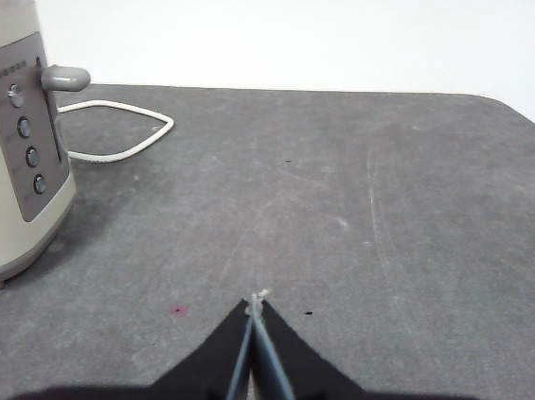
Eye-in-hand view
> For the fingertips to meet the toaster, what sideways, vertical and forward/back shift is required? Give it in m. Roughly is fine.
Left by 0.16 metres; up by 0.01 metres; forward by 0.14 metres
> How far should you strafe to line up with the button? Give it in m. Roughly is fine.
Left by 0.15 metres
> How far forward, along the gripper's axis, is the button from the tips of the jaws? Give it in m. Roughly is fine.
~0.17 metres
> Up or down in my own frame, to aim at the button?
Up
